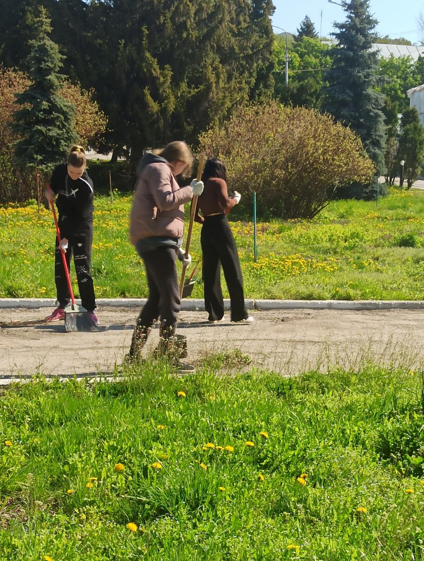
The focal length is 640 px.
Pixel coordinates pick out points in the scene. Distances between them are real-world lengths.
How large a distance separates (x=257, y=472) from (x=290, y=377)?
174cm

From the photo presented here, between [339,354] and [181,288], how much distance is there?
6.47 ft

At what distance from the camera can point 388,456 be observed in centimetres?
394

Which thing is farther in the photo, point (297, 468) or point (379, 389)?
point (379, 389)

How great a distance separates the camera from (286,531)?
2.96m

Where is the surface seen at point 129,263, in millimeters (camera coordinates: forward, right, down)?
(10797, -1401, -290)

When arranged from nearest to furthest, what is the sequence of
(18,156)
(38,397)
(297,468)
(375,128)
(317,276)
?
(297,468) < (38,397) < (317,276) < (18,156) < (375,128)

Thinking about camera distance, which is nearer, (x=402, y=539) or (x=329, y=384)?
(x=402, y=539)

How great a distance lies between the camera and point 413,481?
3.53 m

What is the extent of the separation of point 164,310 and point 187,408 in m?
1.25

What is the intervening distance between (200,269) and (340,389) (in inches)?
230

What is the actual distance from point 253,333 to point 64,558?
16.0ft

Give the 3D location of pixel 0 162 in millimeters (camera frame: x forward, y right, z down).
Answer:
(22344, -7431, -4130)

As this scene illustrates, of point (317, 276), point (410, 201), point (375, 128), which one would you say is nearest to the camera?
point (317, 276)

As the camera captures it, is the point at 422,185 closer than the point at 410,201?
No

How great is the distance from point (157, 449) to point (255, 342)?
3.41 m

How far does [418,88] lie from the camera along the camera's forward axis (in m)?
71.6

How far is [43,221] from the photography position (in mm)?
15734

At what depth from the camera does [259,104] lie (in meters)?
30.3

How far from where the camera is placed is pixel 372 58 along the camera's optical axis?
35.3 m

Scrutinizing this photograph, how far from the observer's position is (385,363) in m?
5.87

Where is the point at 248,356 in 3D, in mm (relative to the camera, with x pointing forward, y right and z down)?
(6020, 343, 719)

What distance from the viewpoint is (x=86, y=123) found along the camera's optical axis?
2498cm
